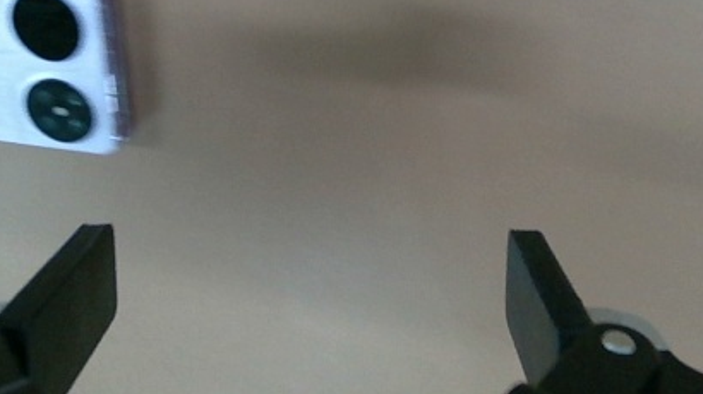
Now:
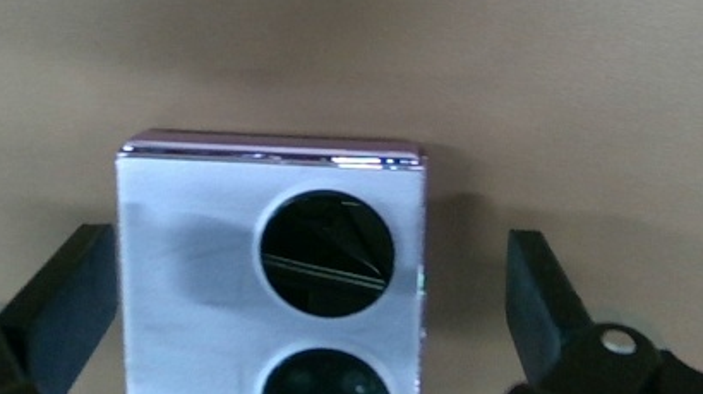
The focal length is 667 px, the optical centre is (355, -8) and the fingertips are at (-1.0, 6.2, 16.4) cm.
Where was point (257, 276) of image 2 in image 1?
[11, 35]
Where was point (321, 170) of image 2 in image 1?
out of view
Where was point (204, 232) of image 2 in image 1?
out of view
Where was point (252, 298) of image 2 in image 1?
[11, 49]
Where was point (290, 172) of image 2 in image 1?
out of view
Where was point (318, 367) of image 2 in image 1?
[51, 88]
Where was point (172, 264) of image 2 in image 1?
out of view
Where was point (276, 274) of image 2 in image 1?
[20, 35]
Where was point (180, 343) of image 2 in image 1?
out of view
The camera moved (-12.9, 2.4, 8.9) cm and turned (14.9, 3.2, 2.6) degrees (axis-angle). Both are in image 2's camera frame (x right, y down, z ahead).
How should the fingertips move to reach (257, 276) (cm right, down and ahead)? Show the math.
Match in image 1: (11, 35)
Lens distortion: small
Corrected for the turn = (11, 35) rotated by (-14.9, -3.2, -2.6) degrees = (-53, 239)
Disparity in x = -53 - 257 = -310 px
Pixels from centre = -53 - 355 = -408 px
Depth = (focal length * move right - pixels from centre * move ahead) / disparity = (667 * (-12.9) - (-408) * 8.9) / (-310) = (-8604.3 - (-3631.2)) / (-310) = -4973.1 / (-310) = 16.0 cm
Right of the camera = (x - centre x) * depth / focal length = (257 - 355) * 16.0 / 667 = -2.4 cm
Down from the camera = (y - centre y) * depth / focal length = (276 - (-8)) * 16.0 / 667 = 6.8 cm
Offset = (right, down, depth) - fingertips = (-2.4, 6.8, 16.0) - (-1.0, 6.2, 16.4) = (-1.4, 0.6, -0.4) cm
Between the fingers? yes
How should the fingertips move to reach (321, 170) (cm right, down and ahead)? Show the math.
Match in image 1: out of view, so can't triangulate
Depth: about 15.3 cm
Right of the camera = (x - centre x) * depth / focal length = (321 - 355) * 15.3 / 667 = -0.8 cm
Down from the camera = (y - centre y) * depth / focal length = (170 - (-8)) * 15.3 / 667 = 4.1 cm
Offset = (right, down, depth) - fingertips = (-0.8, 4.1, 15.3) - (-1.0, 6.2, 16.4) = (0.2, -2.1, -1.1) cm
Between the fingers? no
